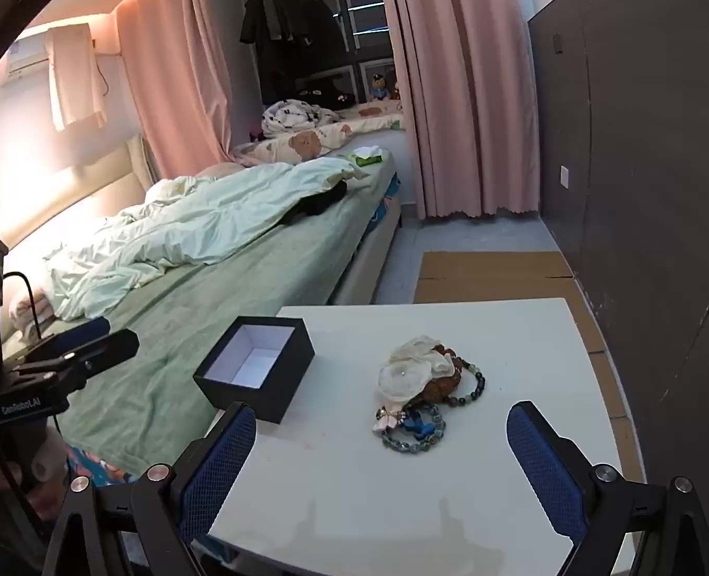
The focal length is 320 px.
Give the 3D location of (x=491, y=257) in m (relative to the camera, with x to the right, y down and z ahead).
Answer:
(0.609, -0.146, 1.344)

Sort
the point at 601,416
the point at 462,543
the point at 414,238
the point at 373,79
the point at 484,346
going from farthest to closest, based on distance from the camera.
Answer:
the point at 373,79
the point at 414,238
the point at 484,346
the point at 601,416
the point at 462,543

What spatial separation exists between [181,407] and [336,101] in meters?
2.474

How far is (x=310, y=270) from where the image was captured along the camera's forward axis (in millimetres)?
654

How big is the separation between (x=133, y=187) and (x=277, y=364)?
2.473 meters

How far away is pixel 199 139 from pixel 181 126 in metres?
0.202

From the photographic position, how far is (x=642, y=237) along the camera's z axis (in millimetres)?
551

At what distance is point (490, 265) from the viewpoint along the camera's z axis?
1293mm

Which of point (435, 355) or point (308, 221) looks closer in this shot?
point (435, 355)

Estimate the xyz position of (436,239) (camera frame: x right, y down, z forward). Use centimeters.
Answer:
(41.5, -25.1, 159.0)

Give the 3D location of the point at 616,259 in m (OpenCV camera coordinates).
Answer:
(0.764, -0.104, 0.707)

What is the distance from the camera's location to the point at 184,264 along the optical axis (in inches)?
33.26

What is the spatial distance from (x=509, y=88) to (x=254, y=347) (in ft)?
5.200

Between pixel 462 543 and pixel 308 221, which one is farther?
pixel 308 221

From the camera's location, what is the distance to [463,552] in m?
0.169

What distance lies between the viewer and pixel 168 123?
5.873ft

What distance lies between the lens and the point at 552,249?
129.7 cm

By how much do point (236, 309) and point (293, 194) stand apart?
18.51 inches

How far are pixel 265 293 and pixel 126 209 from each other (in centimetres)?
126.8

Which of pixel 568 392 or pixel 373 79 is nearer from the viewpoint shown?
pixel 568 392

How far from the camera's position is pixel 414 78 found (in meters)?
1.311

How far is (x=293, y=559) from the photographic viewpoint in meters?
0.188

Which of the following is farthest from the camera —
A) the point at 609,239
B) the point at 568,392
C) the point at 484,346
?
the point at 609,239
